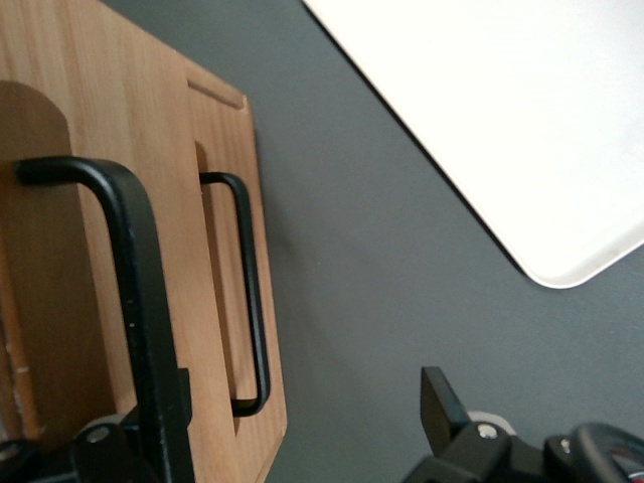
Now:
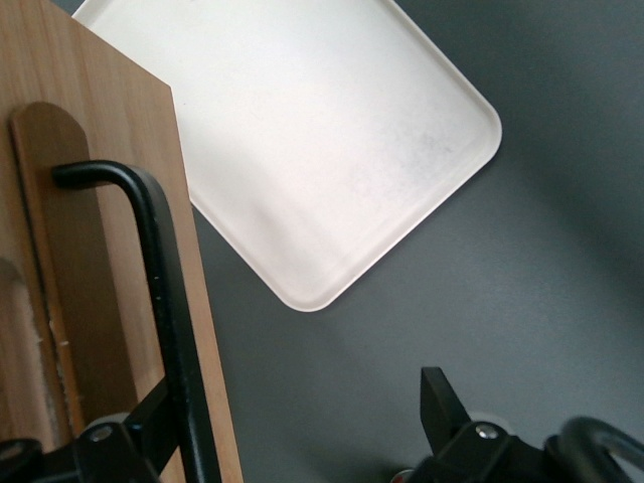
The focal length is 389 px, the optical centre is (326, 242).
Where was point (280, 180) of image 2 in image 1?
[535, 137]
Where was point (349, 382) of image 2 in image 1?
[584, 370]
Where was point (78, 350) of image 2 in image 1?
moved
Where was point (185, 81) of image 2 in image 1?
[434, 15]
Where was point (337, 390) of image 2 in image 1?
[568, 377]
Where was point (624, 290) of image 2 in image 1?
out of view
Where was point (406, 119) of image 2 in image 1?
out of view
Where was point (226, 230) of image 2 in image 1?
[463, 192]
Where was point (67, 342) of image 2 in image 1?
moved
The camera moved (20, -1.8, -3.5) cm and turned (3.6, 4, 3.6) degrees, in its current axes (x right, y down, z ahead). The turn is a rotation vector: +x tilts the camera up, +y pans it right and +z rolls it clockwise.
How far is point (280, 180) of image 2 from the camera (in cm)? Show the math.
Match in image 1: (535, 137)
Lens distortion: small
Without the rotation = (535, 137) rotated by (-3.6, -4, -3.6) degrees = (493, 154)
Disparity in x = 493 − 280 = 213 px
Pixels from centre = 493 − 326 = 167 px
Depth = (focal length × move right − pixels from centre × move ahead) ÷ disparity = (389 × 20 − 167 × (-3.5)) ÷ 213 = (7780 − (-584.5)) ÷ 213 = 8364.5 ÷ 213 = 39.3 cm
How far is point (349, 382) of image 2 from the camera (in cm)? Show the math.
Match in image 1: (584, 370)
Lens distortion: small
Without the rotation = (584, 370) rotated by (-3.6, -4, -3.6) degrees = (559, 376)
Disparity in x = 559 − 349 = 210 px
Pixels from centre = 559 − 326 = 233 px
Depth = (focal length × move right − pixels from centre × move ahead) ÷ disparity = (389 × 20 − 233 × (-3.5)) ÷ 210 = (7780 − (-815.5)) ÷ 210 = 8595.5 ÷ 210 = 40.9 cm
